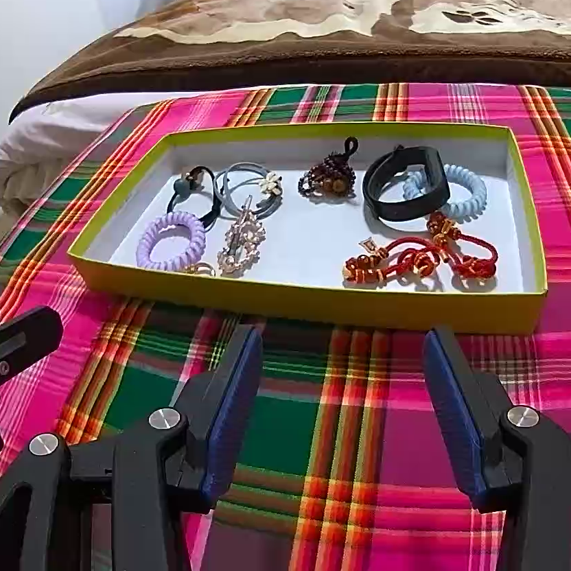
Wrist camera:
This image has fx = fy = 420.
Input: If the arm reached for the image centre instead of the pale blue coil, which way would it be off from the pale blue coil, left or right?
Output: left
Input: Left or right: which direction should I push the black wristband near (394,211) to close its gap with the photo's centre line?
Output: left
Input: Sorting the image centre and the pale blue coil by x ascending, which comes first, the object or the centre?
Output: the centre
